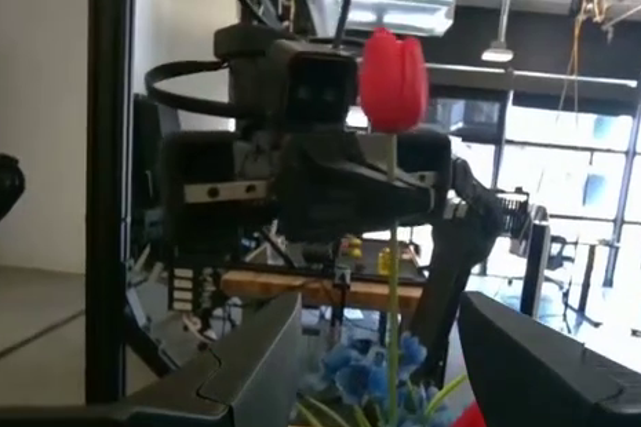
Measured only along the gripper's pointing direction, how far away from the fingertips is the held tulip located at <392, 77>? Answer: ~0.116 meters
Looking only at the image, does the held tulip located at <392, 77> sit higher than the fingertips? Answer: Yes
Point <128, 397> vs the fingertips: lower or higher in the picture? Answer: Lower
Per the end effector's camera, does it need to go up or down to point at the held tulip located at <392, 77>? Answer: Up
